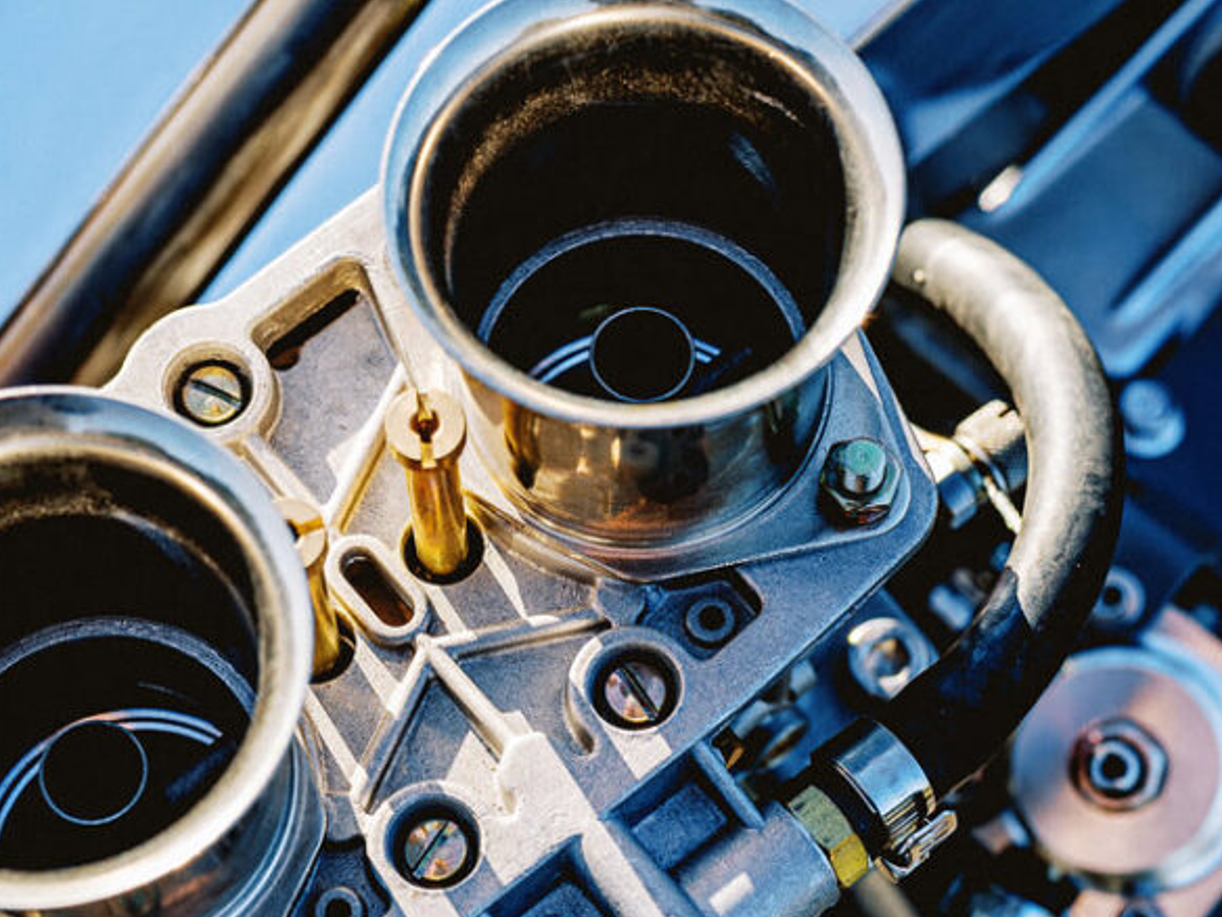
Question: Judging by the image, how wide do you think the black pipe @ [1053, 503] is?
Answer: 12 millimeters

